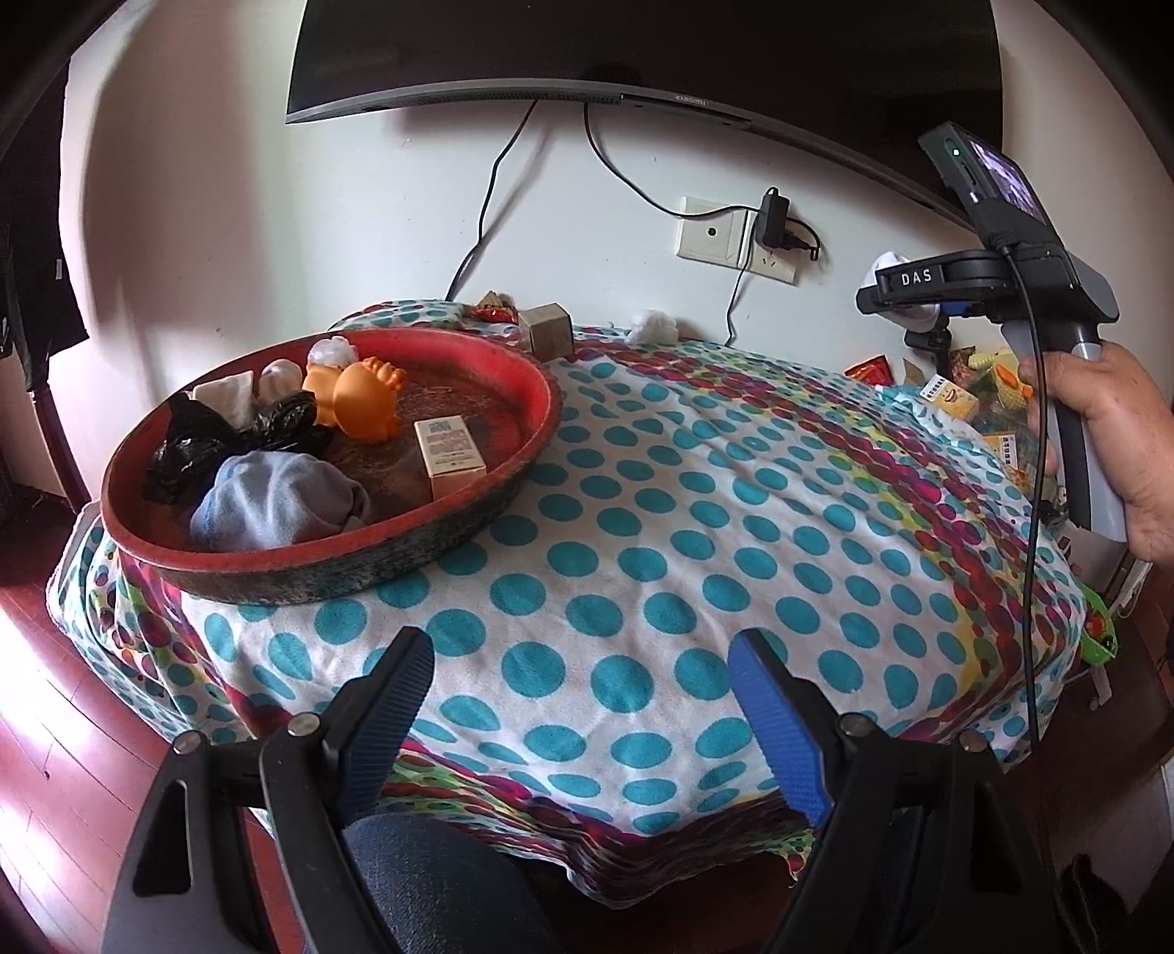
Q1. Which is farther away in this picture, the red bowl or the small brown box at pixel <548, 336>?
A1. the small brown box

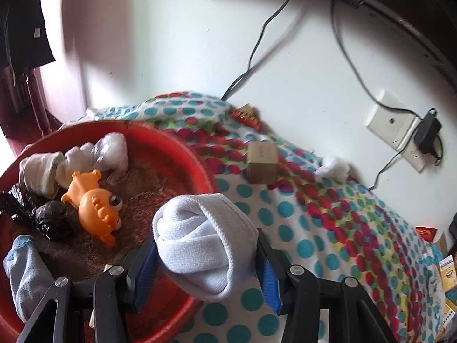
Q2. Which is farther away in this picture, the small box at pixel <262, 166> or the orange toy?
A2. the small box

